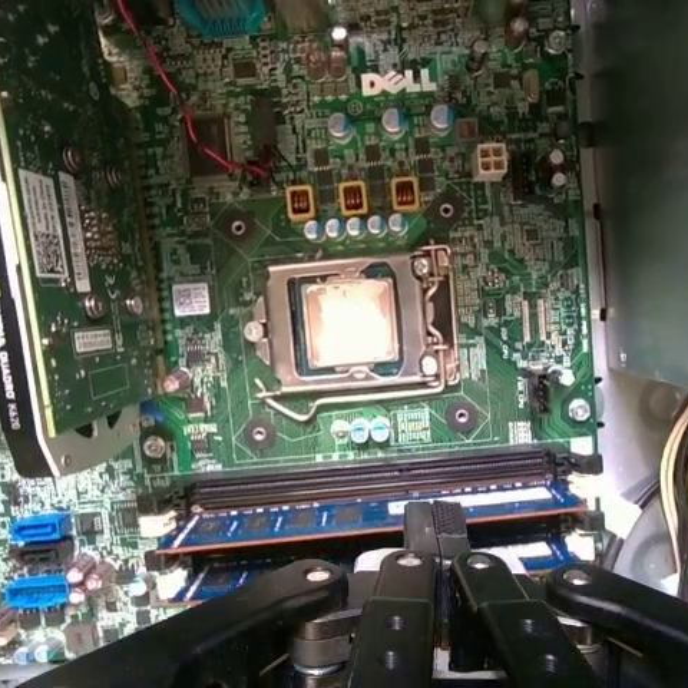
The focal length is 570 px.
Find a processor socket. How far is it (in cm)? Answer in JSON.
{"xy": [361, 328], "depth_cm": 20.1}
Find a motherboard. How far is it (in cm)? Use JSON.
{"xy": [297, 215], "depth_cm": 19.6}
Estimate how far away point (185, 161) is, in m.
0.201
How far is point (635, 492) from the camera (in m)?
0.221
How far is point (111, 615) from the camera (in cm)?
21.4
